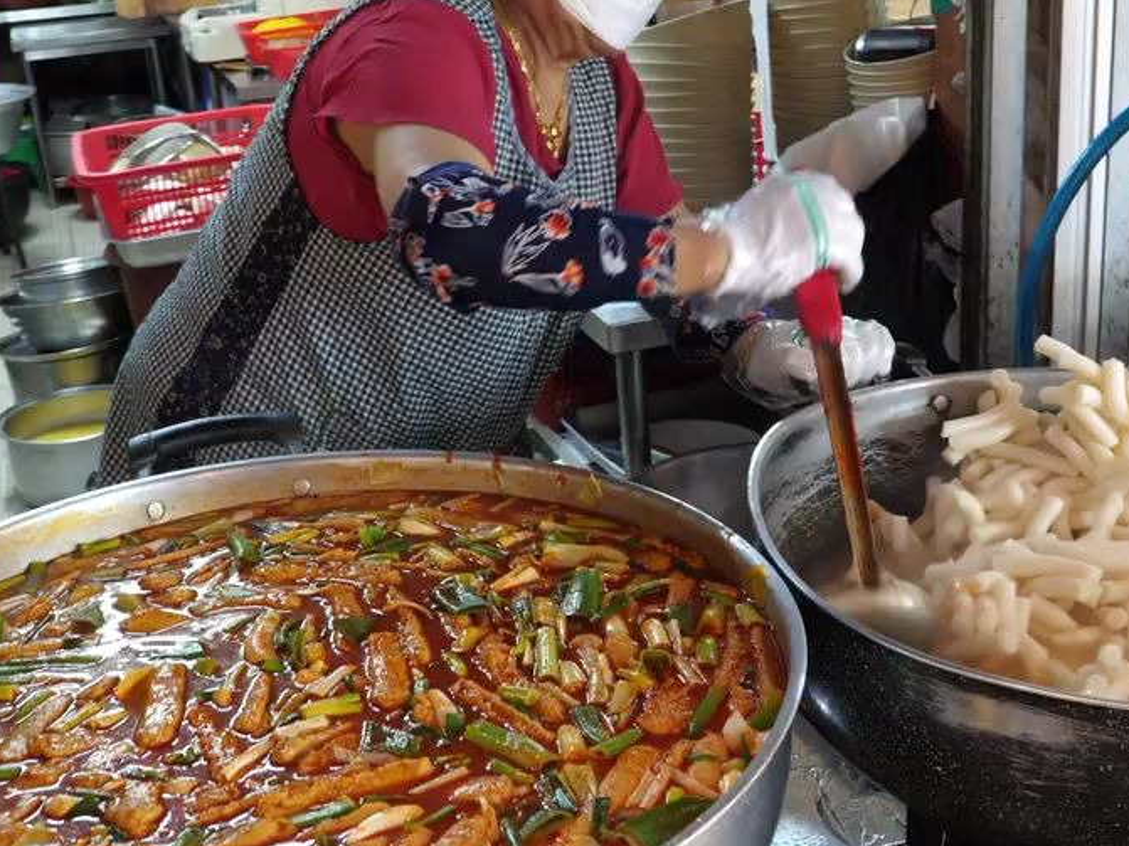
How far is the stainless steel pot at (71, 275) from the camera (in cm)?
522.3
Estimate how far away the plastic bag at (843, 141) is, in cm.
272.9
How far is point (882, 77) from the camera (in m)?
2.912
